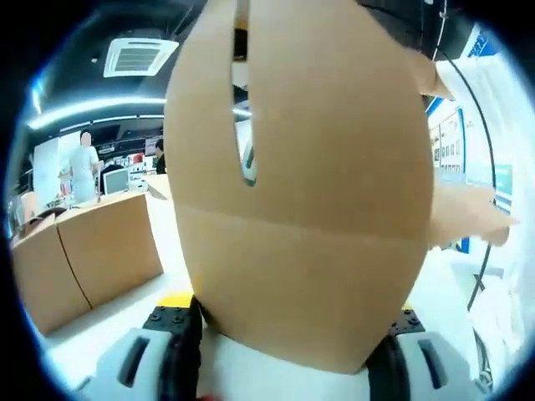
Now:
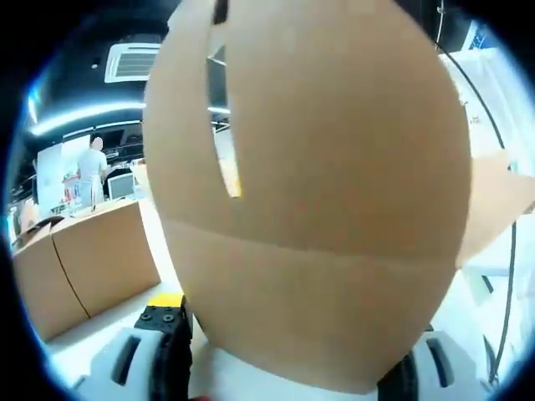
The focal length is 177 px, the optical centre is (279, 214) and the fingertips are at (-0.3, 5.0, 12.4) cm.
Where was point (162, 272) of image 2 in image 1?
[165, 264]
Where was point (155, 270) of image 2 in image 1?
[158, 261]
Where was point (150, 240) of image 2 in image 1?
[154, 232]
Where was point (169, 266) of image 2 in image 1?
[175, 255]
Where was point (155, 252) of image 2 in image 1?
[158, 244]
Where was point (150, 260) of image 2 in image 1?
[154, 250]
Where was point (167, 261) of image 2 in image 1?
[174, 250]
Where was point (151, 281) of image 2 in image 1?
[155, 272]
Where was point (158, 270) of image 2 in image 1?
[161, 261]
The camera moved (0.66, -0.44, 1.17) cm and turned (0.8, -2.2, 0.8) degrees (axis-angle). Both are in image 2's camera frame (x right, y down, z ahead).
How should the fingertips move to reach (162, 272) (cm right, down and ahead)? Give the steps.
In image 1: (165, 264)
Lens distortion: too large to triangulate
Depth ≈ 15.4 cm
Right of the camera ≈ -12.8 cm
Down from the camera ≈ 6.4 cm
Offset = (right, down, depth) - fingertips = (-12.8, 6.4, 15.4) - (-0.3, 5.0, 12.4) = (-12.5, 1.4, 3.0) cm
If I closed now, would that point be between the fingertips? no
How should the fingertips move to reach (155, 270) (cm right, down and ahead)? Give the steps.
In image 1: (158, 261)
Lens distortion: too large to triangulate
Depth ≈ 13.4 cm
Right of the camera ≈ -12.1 cm
Down from the camera ≈ 5.4 cm
Offset = (right, down, depth) - fingertips = (-12.1, 5.4, 13.4) - (-0.3, 5.0, 12.4) = (-11.8, 0.4, 1.0) cm
If I closed now, would that point be between the fingertips? no
